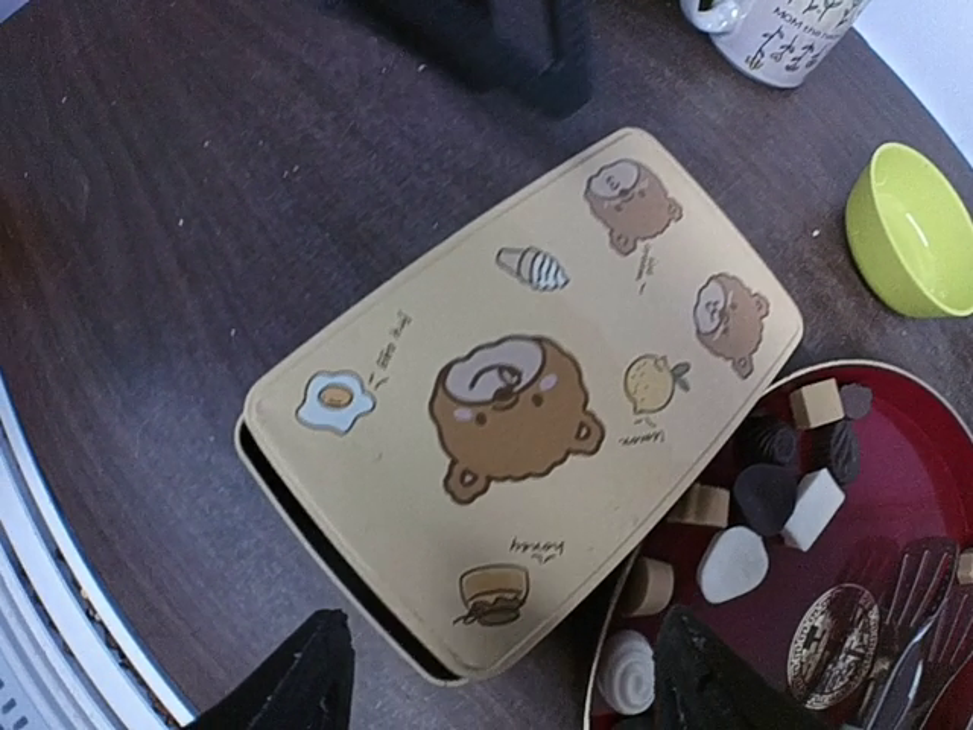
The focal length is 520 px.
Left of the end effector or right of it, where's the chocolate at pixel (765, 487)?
Right.
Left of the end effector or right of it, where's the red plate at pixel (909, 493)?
Right.
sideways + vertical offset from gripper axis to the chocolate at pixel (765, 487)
Right 116 mm, then down 43 mm.
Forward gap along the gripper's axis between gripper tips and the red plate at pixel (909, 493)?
About 116 mm.
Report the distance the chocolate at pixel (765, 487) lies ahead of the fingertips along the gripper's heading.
About 98 mm.
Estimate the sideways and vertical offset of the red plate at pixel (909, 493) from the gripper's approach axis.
Right 243 mm, then down 76 mm.
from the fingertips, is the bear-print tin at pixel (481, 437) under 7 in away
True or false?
True.
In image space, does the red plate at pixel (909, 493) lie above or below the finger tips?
Above.
